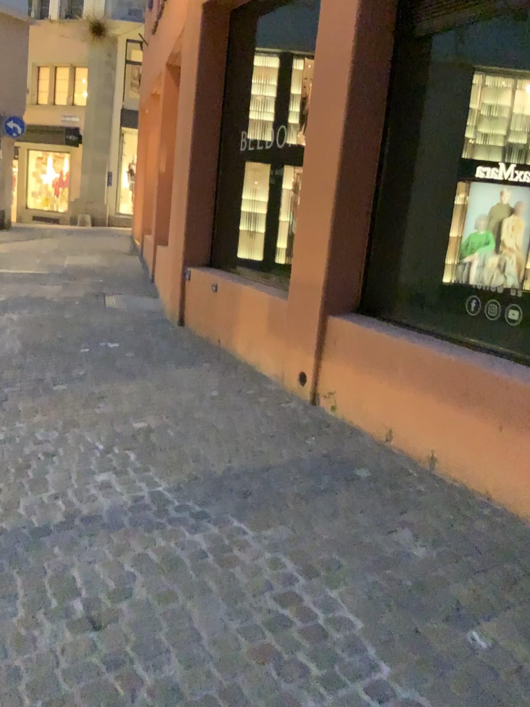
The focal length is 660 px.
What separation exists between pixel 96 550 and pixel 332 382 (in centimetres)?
227

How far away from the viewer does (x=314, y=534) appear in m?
2.80

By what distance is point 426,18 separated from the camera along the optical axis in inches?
156

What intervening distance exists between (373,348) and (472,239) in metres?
0.88

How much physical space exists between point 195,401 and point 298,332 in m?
0.89

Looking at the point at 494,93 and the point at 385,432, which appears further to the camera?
the point at 385,432

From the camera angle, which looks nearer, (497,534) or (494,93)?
(497,534)

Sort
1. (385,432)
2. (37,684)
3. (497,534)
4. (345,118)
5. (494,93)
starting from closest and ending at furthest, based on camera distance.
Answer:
1. (37,684)
2. (497,534)
3. (494,93)
4. (385,432)
5. (345,118)

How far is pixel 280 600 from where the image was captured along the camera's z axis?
2.32m

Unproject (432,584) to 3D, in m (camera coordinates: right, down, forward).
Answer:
(0.62, 0.85, 2.46)

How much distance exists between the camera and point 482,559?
265 centimetres

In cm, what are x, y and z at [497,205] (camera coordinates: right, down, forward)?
(126, -80, 354)

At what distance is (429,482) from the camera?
337cm

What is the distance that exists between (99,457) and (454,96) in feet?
9.39

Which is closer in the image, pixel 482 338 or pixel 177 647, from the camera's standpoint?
pixel 177 647

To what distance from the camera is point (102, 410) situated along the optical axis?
429 cm

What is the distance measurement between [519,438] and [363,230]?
201cm

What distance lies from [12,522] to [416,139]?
3.17 metres

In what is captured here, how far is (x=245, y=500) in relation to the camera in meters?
3.11

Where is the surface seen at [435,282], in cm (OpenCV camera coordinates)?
(103, -43, 400)

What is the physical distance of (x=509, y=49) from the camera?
11.2 ft

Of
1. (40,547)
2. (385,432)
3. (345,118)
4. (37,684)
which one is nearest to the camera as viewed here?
(37,684)

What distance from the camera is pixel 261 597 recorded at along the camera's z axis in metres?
2.34
